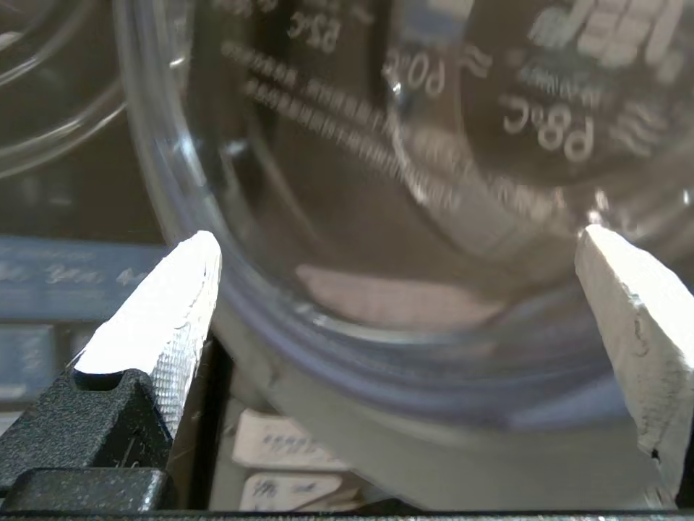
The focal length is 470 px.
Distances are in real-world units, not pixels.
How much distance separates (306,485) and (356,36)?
0.652 metres

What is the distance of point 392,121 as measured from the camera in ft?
1.557

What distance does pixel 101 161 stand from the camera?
0.447 metres

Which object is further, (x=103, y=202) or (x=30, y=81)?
(x=103, y=202)

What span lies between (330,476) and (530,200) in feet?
1.706

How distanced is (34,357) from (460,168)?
1.690ft

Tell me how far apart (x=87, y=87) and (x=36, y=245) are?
167mm

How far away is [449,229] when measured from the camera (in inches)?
21.36

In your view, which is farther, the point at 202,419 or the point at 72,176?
the point at 202,419

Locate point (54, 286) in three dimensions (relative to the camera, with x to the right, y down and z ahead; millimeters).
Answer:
(-304, 26, 496)

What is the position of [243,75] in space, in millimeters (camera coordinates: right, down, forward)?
(-99, -177, 454)

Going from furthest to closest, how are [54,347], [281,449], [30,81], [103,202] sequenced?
[281,449]
[54,347]
[103,202]
[30,81]

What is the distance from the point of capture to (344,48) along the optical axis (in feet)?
1.456

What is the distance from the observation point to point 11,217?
44.8 centimetres

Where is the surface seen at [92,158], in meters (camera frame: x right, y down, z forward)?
(-0.236, -0.095, 0.442)

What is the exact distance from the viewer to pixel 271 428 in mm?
678

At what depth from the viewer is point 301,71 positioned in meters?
0.457

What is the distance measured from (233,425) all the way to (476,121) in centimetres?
52.0

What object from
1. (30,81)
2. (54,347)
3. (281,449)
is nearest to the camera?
(30,81)

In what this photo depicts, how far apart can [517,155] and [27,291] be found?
0.533 m

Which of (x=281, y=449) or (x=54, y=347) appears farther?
(x=281, y=449)

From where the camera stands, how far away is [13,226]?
0.454m

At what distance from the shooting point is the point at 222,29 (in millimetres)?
427
